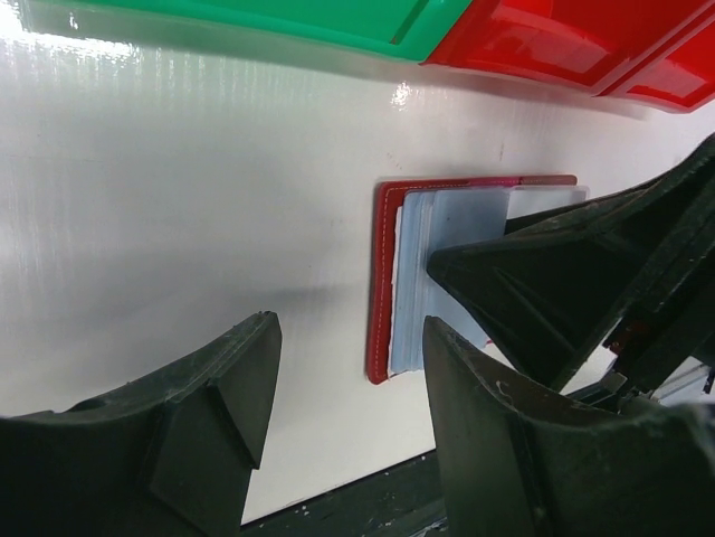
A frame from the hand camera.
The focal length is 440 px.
Input: Depth reading at the spot at pixel (445, 194) (inches)?
Output: 8.4 inches
Input: Nearer to camera: the spot at pixel (35, 233), or the spot at pixel (115, 327)?
Output: The spot at pixel (35, 233)
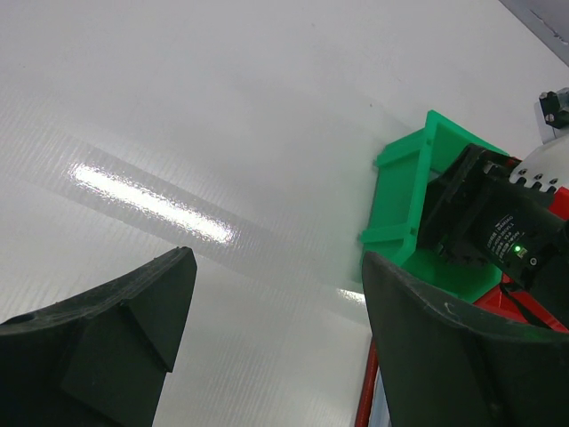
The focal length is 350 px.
Input: Depth reading at the spot at pixel (20, 276) (inches)?
Output: 10.7 inches
Input: Nearer to camera: the spot at pixel (147, 191), or the spot at pixel (116, 330)?
Output: The spot at pixel (116, 330)
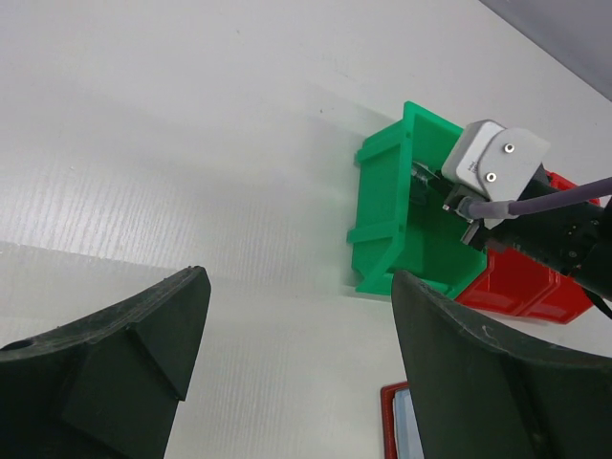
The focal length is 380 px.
Input: Depth reading at the spot at pixel (51, 404) (inches)?
Output: 2.4 inches
Input: Nearer to camera: the spot at pixel (279, 385), or the spot at pixel (360, 196)?
Output: The spot at pixel (279, 385)
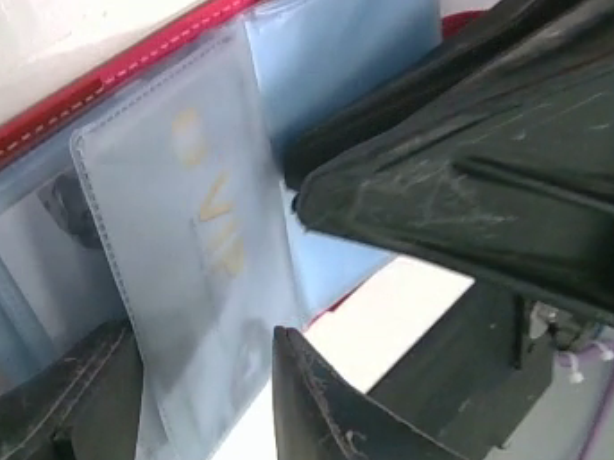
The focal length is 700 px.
Input: Depth reading at the spot at pixel (70, 416) (inches)?
Output: 3.4 inches
Input: Nearer to camera: the spot at pixel (543, 448), or the spot at pixel (174, 170)?
Output: The spot at pixel (174, 170)
